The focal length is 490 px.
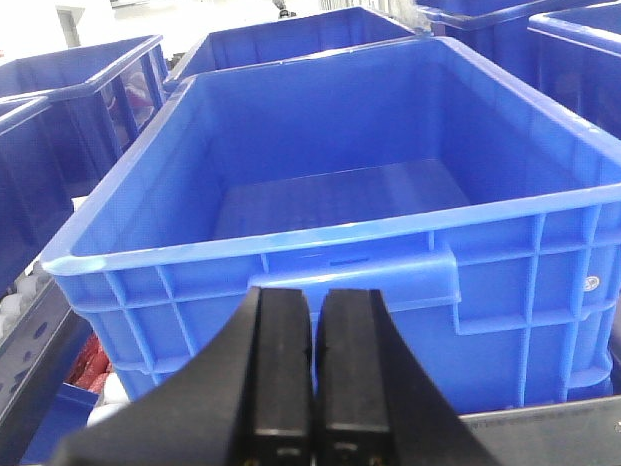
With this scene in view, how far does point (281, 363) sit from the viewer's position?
92 mm

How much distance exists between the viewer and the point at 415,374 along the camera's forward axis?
0.292 feet

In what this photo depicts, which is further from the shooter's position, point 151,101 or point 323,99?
point 151,101

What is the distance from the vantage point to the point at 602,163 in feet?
0.916

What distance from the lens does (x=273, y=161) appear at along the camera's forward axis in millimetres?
651

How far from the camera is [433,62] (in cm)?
58.3

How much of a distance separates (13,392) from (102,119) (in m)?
0.367

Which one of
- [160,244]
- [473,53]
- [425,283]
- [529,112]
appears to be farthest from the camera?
[473,53]

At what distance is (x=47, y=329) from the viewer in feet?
1.652

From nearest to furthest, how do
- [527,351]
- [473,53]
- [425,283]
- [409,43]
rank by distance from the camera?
[425,283]
[527,351]
[473,53]
[409,43]

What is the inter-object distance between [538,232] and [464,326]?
0.067 m

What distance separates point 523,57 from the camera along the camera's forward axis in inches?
26.72

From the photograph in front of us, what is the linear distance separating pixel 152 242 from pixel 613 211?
313 mm

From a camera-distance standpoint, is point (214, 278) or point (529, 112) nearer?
point (214, 278)

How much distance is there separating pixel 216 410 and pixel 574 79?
0.608m

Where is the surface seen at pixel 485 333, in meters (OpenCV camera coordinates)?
(0.099, 0.057, 0.286)

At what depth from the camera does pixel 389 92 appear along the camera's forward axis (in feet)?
1.995

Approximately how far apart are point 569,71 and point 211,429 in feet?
2.034

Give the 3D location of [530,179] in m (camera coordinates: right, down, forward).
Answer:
(0.164, -0.040, 0.373)

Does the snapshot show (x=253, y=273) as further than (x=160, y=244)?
No

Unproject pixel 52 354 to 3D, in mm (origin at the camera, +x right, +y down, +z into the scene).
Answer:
(-244, 115, 470)

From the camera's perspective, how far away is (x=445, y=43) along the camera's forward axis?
22.10 inches

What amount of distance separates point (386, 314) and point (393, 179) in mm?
526
